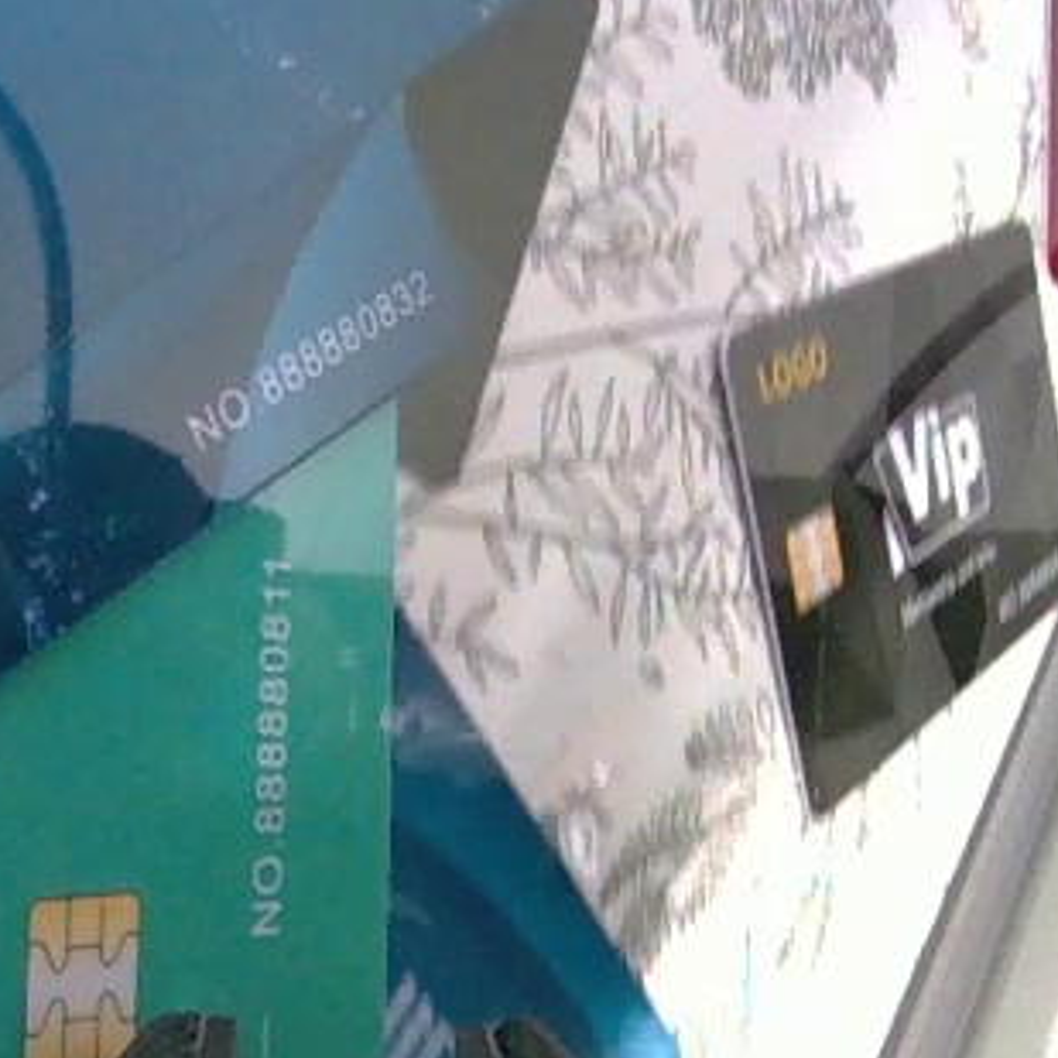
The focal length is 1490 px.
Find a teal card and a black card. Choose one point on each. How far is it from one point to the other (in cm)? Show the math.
Teal card: at (101, 867), depth ≈ 9.4 cm
Black card: at (888, 381), depth ≈ 17.4 cm
Gap in the image plane ≈ 9.0 cm
Depth gap = 17.4 - 9.4 = 8.0 cm
Distance = sqrt(gap in the image plane^2 + depth gap^2) = sqrt(9.0^2 + 8.0^2) = 12.0 cm
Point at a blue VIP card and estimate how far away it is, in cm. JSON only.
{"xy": [505, 953], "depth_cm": 12.2}
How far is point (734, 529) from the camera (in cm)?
15.0
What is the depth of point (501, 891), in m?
0.122
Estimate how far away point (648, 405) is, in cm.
14.0
